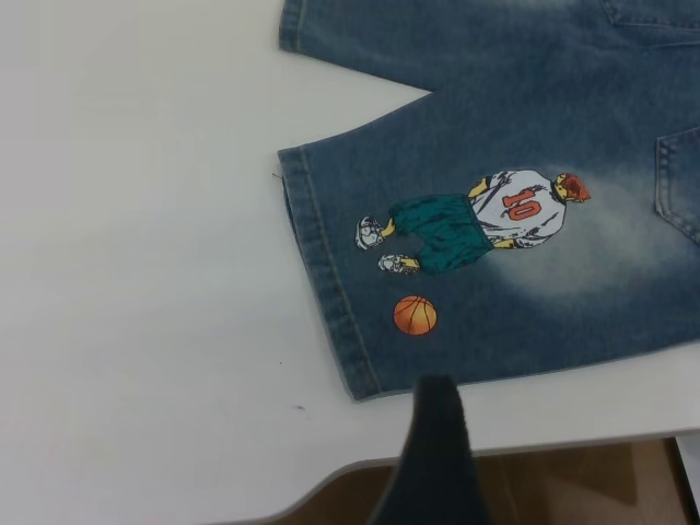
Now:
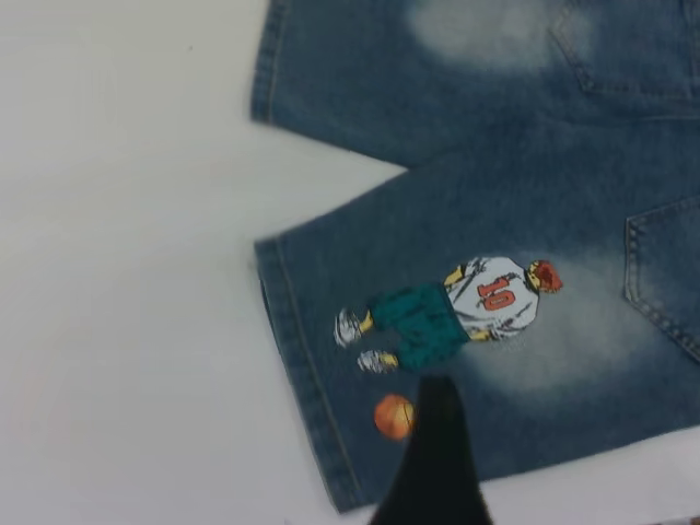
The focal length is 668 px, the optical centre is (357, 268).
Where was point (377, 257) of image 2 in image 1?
[401, 168]
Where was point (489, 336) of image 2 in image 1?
[513, 244]
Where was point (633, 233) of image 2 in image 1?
[664, 151]
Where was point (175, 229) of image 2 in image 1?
[203, 143]
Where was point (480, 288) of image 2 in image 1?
[505, 199]
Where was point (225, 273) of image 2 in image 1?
[250, 184]
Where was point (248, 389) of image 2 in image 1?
[268, 288]
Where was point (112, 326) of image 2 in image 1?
[136, 226]
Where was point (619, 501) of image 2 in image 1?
[649, 406]
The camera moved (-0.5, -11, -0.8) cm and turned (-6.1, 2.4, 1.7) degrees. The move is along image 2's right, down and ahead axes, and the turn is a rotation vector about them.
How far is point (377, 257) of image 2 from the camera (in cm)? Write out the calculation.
Same point in image 1: (401, 168)
Lens distortion: small
Corrected for the turn = (401, 168) rotated by (6.1, -2.4, -1.7) degrees = (369, 93)
Parallax in y = 93 − 257 = -164 px
Pixels from centre = 93 − 268 = -175 px
Depth = (focal length × move down − pixels from centre × move ahead) ÷ parallax = (668 × (-11) − (-175) × (-0.8)) ÷ (-164) = (-7348 − 140) ÷ (-164) = -7488 ÷ (-164) = 45.7 cm
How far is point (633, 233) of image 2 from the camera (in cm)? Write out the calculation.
Same point in image 1: (664, 151)
Lens distortion: small
Corrected for the turn = (664, 151) rotated by (6.1, -2.4, -1.7) degrees = (633, 70)
Parallax in y = 70 − 233 = -163 px
Pixels from centre = 70 − 268 = -198 px
Depth = (focal length × move down − pixels from centre × move ahead) ÷ parallax = (668 × (-11) − (-198) × (-0.8)) ÷ (-163) = (-7348 − 158.4) ÷ (-163) = -7506.4 ÷ (-163) = 46.1 cm
